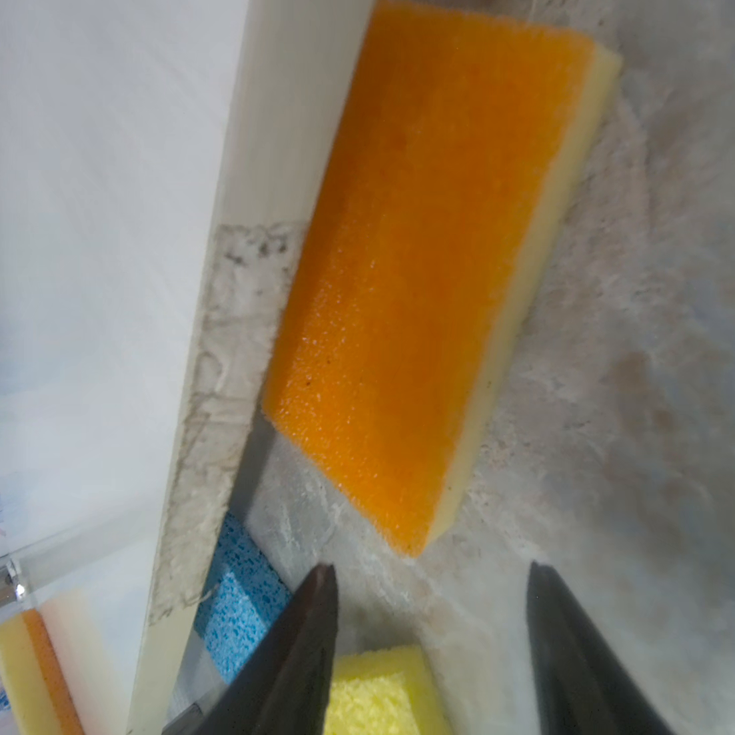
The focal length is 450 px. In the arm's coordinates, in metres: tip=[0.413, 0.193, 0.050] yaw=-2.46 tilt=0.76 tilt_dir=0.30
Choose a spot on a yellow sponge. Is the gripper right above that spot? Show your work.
Yellow sponge: pixel (36, 689)
Where the gripper would land: (510, 517)
Gap right in the picture ~ -0.242 m
Gap up in the picture ~ -0.159 m
Picture right, in the arm's axes = (cos(yaw), sin(yaw)) = (cos(-2.46), sin(-2.46)) = (-0.777, -0.630)
Picture up, in the arm's axes = (-sin(yaw), cos(yaw)) = (0.630, -0.777)
Move = gap right * picture right + gap up * picture up = -0.242 * (-0.777, -0.630) + (-0.159) * (0.630, -0.777) = (0.088, 0.276) m
New position = tip + move = (0.413, 0.193) + (0.088, 0.276) = (0.501, 0.469) m
Distance to move = sqrt(0.088**2 + 0.276**2) = 0.290 m
Lined up (within 0.02 m)? 0.290 >= 0.02, so no
